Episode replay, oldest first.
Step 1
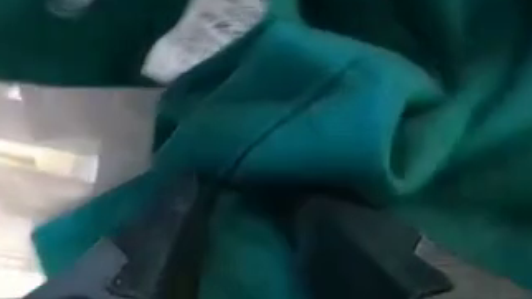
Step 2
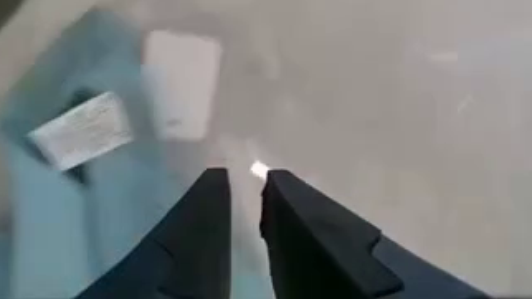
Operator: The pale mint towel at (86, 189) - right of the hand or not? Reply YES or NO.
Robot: NO
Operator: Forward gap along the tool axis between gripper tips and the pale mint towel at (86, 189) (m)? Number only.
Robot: 0.116
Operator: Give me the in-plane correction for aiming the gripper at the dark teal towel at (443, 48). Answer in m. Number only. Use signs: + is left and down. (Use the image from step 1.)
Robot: (-0.041, -0.026)
